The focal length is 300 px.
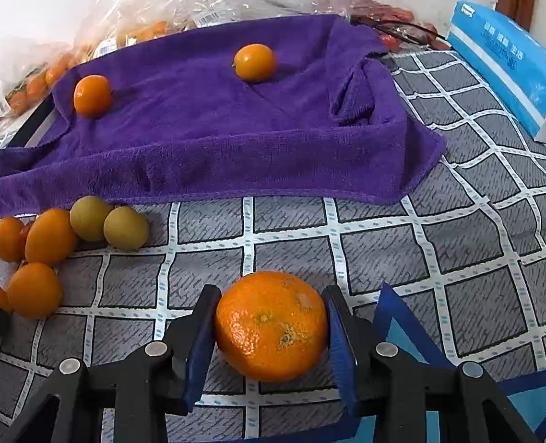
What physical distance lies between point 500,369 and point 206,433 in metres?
0.125

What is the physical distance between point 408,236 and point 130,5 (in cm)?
42.6

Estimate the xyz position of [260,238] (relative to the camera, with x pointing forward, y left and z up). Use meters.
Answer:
(0.145, 0.006, -0.008)

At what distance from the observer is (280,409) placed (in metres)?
0.098

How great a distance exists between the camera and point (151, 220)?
0.522 feet

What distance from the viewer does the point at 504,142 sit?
0.154m

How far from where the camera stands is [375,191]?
0.143 m

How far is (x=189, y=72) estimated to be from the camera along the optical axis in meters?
0.255

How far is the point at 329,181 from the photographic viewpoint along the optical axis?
145 millimetres

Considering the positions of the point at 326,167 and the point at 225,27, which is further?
the point at 225,27

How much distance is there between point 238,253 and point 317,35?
224 millimetres

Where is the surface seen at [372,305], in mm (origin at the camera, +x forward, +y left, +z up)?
(116, -41, -35)

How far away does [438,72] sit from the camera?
0.213 m

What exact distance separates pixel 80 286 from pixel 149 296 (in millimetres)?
49

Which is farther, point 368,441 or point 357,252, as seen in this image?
point 357,252

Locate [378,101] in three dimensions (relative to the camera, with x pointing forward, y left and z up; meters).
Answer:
(0.155, -0.062, 0.070)

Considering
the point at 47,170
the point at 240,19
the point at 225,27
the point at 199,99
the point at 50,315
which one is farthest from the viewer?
the point at 240,19

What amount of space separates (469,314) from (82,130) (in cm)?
31.4

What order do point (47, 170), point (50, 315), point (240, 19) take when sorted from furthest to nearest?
point (240, 19), point (47, 170), point (50, 315)

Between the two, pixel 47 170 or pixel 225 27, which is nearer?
pixel 47 170

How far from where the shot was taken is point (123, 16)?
0.976ft

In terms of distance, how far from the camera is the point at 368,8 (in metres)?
0.268

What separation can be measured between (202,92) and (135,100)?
72 millimetres
